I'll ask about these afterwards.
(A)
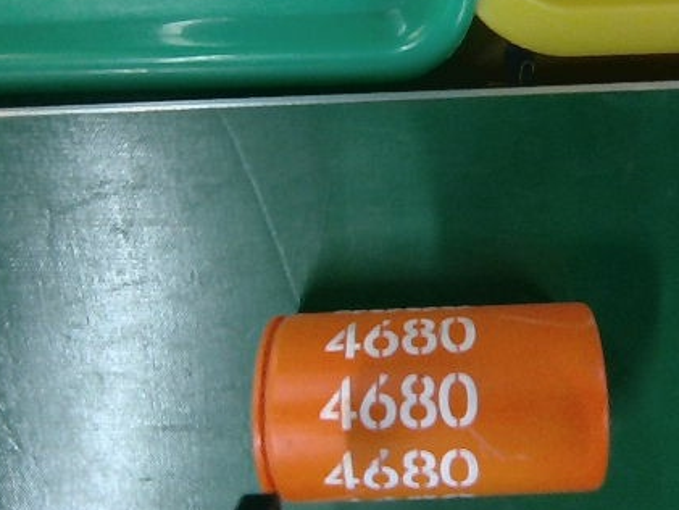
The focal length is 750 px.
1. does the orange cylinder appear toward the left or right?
right
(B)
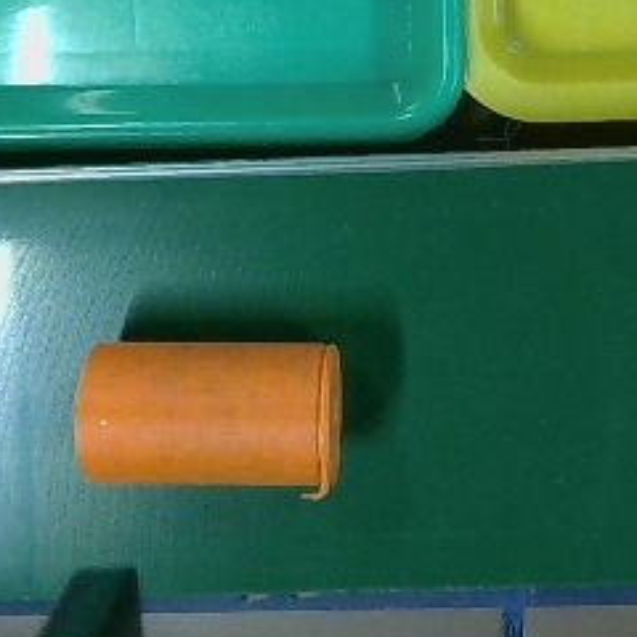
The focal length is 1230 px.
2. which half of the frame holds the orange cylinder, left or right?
left
